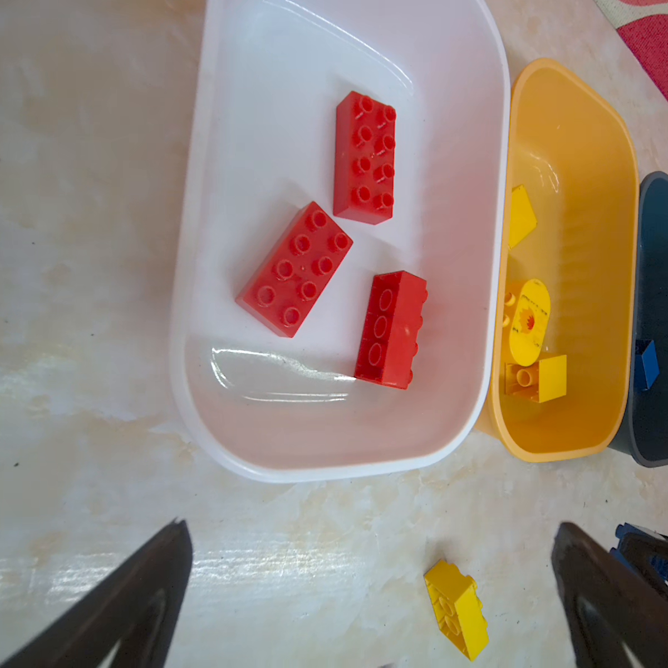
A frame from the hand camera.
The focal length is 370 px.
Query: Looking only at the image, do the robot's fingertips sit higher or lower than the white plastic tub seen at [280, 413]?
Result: In the image, the robot's fingertips appear lower than the white plastic tub seen at [280, 413].
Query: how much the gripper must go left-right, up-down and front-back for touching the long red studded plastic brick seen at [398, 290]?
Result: Shift 1.9 centimeters to the right, 0.7 centimeters up and 14.4 centimeters forward.
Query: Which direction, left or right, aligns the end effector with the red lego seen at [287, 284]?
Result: Should be left.
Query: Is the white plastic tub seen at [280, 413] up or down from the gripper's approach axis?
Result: In the gripper's own frame, the vertical direction toward the white plastic tub seen at [280, 413] is down.
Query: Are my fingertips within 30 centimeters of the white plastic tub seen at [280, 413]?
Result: yes
